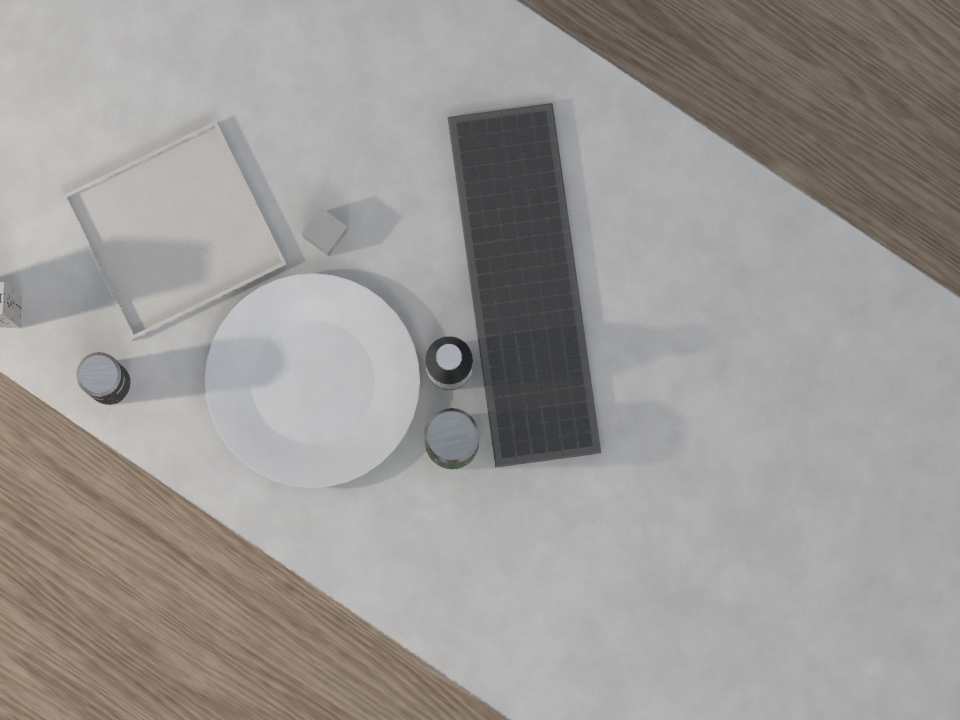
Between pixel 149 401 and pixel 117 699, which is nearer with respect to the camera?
pixel 149 401

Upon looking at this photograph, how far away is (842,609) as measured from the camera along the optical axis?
4.512 m

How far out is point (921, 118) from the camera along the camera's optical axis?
208.00 inches

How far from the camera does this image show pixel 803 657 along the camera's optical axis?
4506 millimetres

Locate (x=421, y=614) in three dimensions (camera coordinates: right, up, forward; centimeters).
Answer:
(-7.1, -30.9, 451.0)

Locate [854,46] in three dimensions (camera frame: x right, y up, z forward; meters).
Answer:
(0.534, 0.447, 5.292)

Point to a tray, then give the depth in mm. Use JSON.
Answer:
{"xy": [174, 230], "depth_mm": 4548}

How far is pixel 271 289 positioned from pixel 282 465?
21.5 centimetres

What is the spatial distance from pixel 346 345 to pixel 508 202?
0.264 m

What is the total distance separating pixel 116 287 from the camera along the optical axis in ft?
14.901

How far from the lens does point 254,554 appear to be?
5.225 metres

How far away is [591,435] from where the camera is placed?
451.6 cm

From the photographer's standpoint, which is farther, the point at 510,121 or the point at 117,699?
the point at 117,699

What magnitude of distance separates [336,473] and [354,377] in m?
0.121

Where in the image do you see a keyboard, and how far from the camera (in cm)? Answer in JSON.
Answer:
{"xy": [524, 285], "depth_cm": 453.2}

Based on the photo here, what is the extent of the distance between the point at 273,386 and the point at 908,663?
2.763 feet

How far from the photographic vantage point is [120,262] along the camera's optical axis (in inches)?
178.92

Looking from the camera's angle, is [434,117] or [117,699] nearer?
[434,117]

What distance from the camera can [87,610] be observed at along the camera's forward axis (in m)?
5.217
